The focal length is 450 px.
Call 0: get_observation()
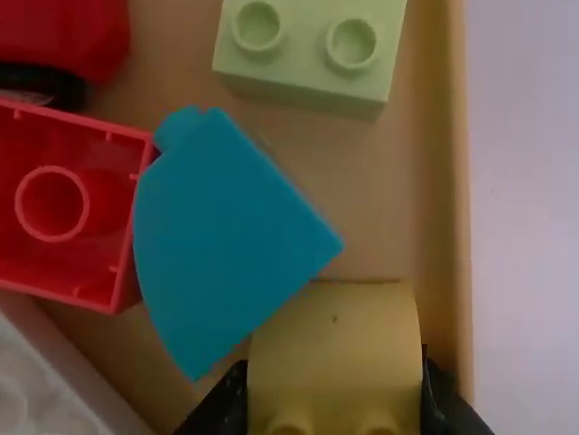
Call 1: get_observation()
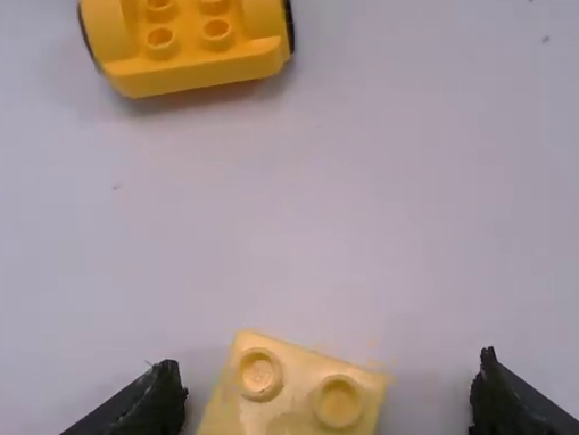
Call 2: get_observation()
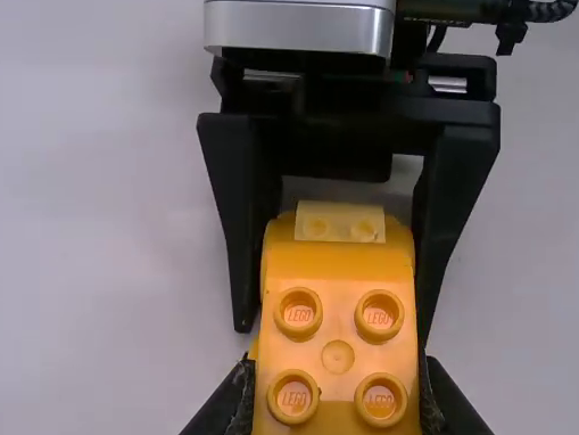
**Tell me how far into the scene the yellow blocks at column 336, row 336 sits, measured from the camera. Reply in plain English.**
It's 0.092 m away.

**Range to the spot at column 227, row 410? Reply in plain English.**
Maybe 0.072 m.

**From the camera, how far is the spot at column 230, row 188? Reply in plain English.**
About 0.155 m from the camera.

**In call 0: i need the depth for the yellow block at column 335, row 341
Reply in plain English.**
Its depth is about 0.081 m.

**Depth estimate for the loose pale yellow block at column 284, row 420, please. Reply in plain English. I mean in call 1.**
Its depth is about 0.082 m.

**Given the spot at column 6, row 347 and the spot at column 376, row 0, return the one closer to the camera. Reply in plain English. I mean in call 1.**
Going with the spot at column 6, row 347.

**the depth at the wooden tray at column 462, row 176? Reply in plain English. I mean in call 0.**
Estimated at 0.094 m.

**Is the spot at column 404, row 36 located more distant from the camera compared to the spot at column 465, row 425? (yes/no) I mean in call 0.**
Yes.

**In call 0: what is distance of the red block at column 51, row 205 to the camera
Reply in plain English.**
Roughly 0.084 m.

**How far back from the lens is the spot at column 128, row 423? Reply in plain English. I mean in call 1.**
I'd say 0.071 m.

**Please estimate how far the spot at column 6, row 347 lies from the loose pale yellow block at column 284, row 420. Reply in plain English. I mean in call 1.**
Straight line: 0.077 m.

